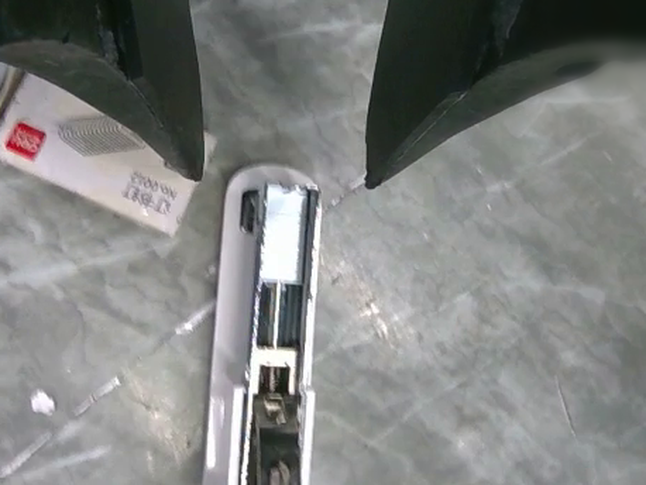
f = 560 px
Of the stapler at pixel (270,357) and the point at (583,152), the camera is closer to the stapler at pixel (270,357).
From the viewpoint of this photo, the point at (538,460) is 19.5 cm away.
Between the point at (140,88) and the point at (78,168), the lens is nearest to the point at (140,88).
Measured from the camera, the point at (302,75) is 18.2 cm away.
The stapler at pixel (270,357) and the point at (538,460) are 10.4 cm apart.
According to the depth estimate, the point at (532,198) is 20.3 cm from the camera.
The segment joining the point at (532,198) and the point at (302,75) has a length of 9.1 cm.
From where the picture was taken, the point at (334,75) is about 18.5 cm away.
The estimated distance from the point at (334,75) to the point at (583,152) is 9.6 cm.
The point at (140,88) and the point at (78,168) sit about 7.3 cm from each other.
